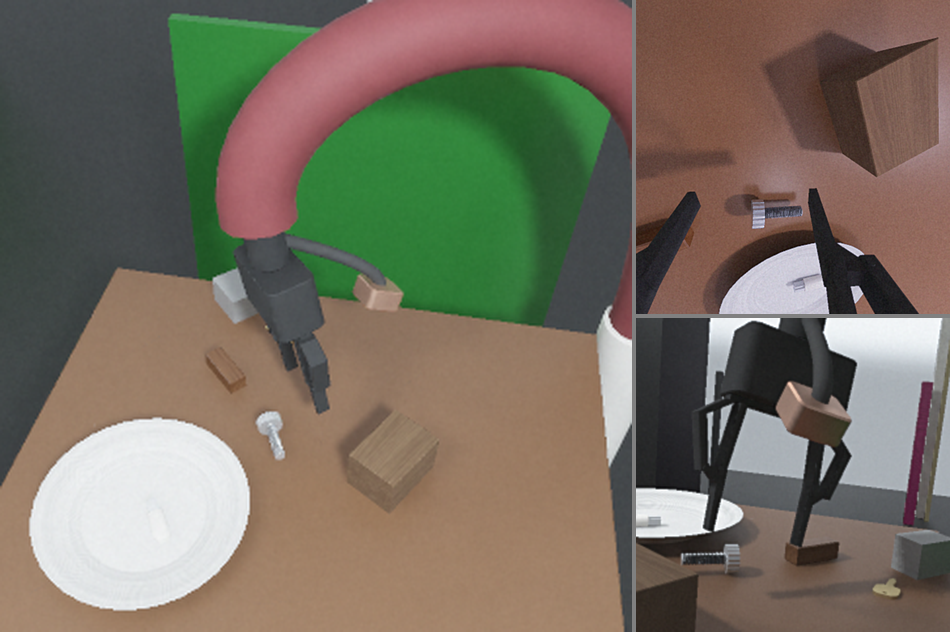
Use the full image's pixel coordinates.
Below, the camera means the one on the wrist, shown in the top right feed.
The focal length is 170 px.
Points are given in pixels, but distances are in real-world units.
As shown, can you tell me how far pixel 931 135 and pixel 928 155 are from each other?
0.370 feet

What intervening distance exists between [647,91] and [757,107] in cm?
8.3

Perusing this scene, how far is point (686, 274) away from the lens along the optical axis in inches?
7.87

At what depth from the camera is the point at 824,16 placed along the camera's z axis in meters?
0.14

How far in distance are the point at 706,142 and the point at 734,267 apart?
0.564ft

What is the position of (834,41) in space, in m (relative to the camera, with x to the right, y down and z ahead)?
(0.035, -0.098, 0.145)

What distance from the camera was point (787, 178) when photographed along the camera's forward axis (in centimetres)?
18.6

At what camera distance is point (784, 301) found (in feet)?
0.89

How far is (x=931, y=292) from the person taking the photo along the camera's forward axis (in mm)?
429

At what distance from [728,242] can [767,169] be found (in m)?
0.10

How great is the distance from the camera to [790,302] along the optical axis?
10.90 inches

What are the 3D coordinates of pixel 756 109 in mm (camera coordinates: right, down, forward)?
(-33, -42, 148)

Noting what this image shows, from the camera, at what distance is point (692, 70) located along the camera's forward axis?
0.12 meters

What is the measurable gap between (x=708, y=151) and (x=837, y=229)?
198 mm

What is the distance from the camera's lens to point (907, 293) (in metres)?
0.39

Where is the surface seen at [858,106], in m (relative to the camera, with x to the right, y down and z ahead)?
(0.044, -0.035, 0.118)

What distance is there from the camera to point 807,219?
22.0 cm

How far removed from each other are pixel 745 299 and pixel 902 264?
29.0 centimetres
